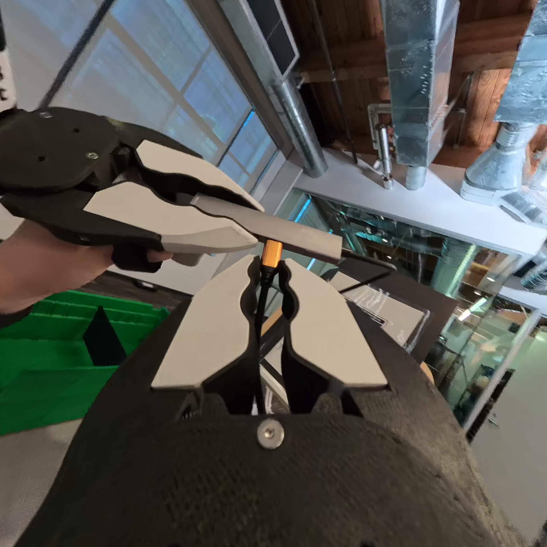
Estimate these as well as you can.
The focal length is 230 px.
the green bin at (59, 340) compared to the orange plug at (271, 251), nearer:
the orange plug
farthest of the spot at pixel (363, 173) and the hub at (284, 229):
the spot at pixel (363, 173)
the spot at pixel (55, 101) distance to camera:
1898 mm
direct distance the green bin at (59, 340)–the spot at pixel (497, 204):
3286 mm
